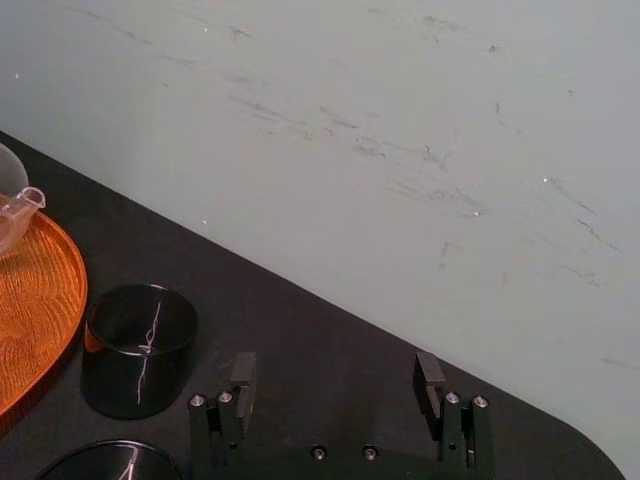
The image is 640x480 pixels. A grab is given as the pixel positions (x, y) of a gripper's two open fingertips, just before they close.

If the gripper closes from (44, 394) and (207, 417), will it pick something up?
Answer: No

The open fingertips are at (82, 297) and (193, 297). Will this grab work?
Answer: No

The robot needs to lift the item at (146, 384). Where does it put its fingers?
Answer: [[63, 344], [206, 356]]

